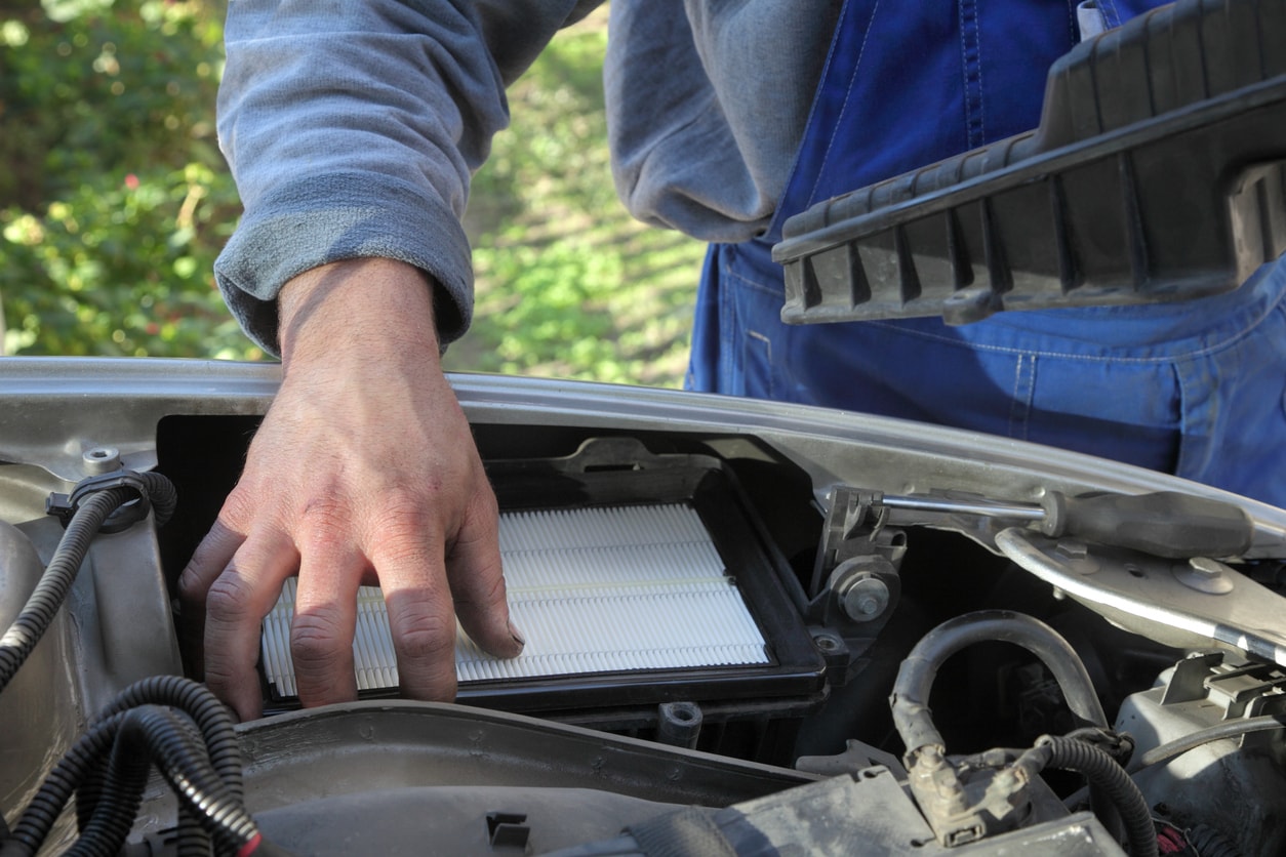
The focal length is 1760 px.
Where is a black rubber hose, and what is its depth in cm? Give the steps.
Position in the image: (966, 637)
Endpoints: (894, 683), (1077, 657)
Size in pixels = √((1077 − 894)² + (683 − 657)²) = 185 px
Actual size ≈ 6.5 cm
Distance = focal length × actual size ÷ size in pixels = 1760 × 6.5 ÷ 185 = 61.8 cm
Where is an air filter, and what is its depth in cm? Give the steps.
Position in the image: (608, 594)
Endpoints: (265, 628), (778, 578)
Size in pixels = √((778 − 265)² + (628 − 578)²) = 515 px
Actual size ≈ 19.4 cm
Distance = focal length × actual size ÷ size in pixels = 1760 × 19.4 ÷ 515 = 66.3 cm
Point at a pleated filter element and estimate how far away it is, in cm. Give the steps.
Position in the image: (578, 600)
Endpoints: (263, 643), (733, 581)
Size in pixels = √((733 − 263)² + (643 − 581)²) = 474 px
Actual size ≈ 17.8 cm
Distance = focal length × actual size ÷ size in pixels = 1760 × 17.8 ÷ 474 = 66.1 cm
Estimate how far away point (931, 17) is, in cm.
73.3
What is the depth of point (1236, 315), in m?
0.764
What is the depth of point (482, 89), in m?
0.812
